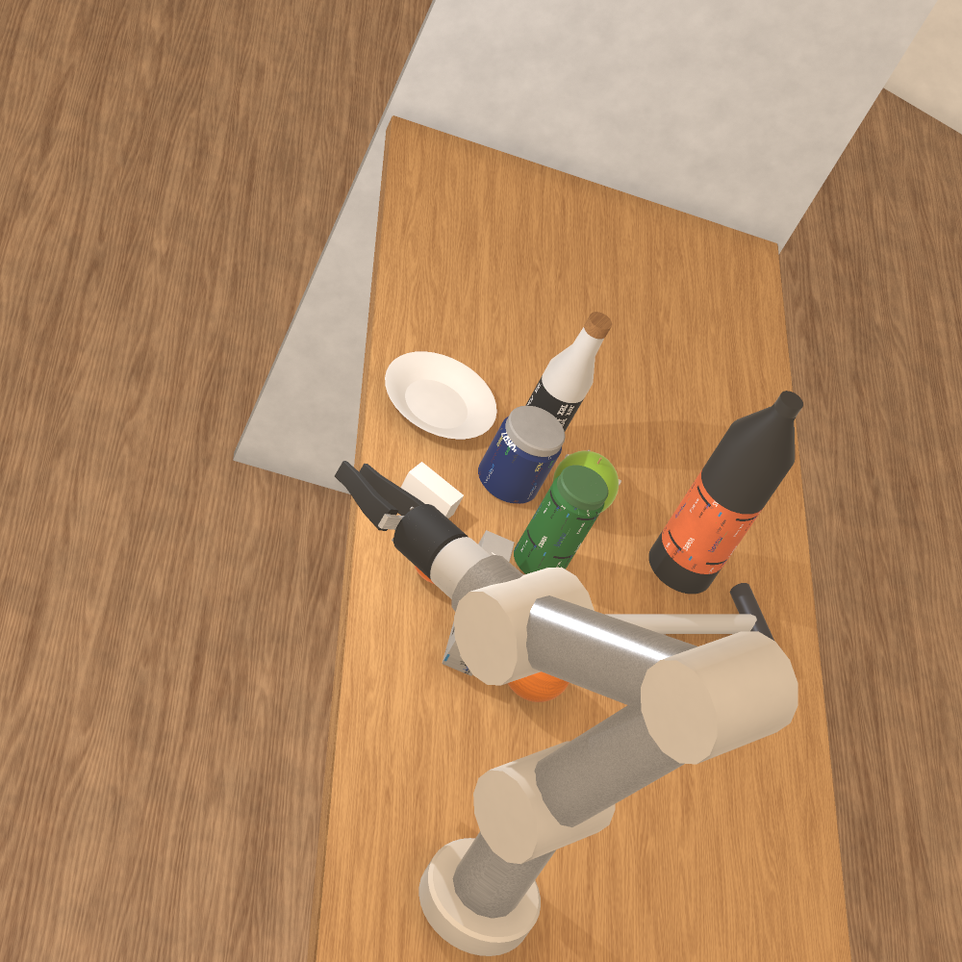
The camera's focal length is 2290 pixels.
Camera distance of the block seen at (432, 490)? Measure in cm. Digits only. 276
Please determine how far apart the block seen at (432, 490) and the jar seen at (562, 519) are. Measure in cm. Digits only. 17
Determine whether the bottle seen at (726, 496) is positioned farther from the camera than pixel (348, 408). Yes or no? No.
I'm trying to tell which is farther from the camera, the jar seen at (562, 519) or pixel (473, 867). jar seen at (562, 519)
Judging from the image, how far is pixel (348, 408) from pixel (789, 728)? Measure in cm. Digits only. 120
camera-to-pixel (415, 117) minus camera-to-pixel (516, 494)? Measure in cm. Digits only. 48
